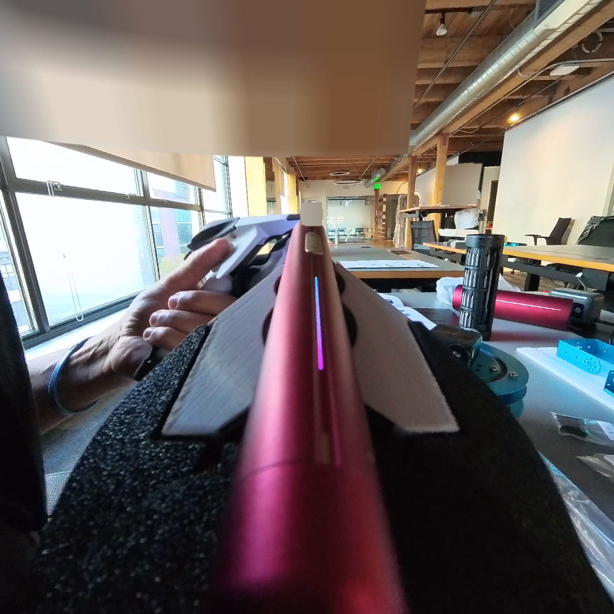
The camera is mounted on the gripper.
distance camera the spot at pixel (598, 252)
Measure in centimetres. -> 167.6 centimetres
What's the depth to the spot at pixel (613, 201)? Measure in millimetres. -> 3954 millimetres
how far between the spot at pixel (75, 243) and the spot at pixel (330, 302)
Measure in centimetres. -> 248.2 centimetres
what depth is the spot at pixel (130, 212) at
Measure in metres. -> 2.475 metres
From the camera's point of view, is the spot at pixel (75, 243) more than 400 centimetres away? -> No
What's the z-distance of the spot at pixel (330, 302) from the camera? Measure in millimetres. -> 83 millimetres
